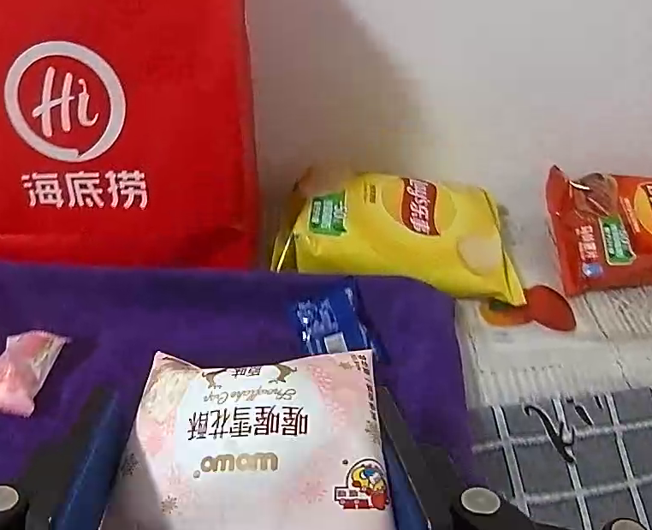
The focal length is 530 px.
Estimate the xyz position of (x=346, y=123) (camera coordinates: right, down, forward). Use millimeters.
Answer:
(19, -118, 433)

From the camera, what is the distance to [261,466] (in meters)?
0.089

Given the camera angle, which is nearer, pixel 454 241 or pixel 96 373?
pixel 96 373

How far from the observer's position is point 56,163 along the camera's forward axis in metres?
0.316

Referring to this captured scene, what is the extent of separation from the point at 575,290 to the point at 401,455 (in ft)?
1.206

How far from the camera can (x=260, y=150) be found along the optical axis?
17.35 inches

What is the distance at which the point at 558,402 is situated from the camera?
310mm

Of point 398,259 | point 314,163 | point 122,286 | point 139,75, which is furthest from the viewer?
point 314,163

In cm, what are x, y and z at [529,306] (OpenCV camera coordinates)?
(16.2, 3.2, 39.5)

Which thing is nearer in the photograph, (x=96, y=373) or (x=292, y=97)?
(x=96, y=373)

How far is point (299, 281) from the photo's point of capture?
350 mm

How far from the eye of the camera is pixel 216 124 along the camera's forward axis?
30.3 centimetres

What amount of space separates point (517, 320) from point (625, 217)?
0.153 meters

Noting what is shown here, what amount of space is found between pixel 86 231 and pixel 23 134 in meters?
0.085

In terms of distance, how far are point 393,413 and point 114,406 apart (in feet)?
0.192

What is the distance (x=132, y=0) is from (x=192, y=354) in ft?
0.725

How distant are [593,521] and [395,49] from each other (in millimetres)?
362

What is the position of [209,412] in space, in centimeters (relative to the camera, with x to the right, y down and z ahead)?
(-2.2, 2.9, 9.8)

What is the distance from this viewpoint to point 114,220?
344mm

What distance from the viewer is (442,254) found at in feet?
1.258

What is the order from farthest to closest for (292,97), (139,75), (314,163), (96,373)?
(314,163) → (292,97) → (96,373) → (139,75)

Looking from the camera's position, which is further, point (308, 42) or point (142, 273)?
point (308, 42)

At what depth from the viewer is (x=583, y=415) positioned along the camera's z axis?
0.303 m
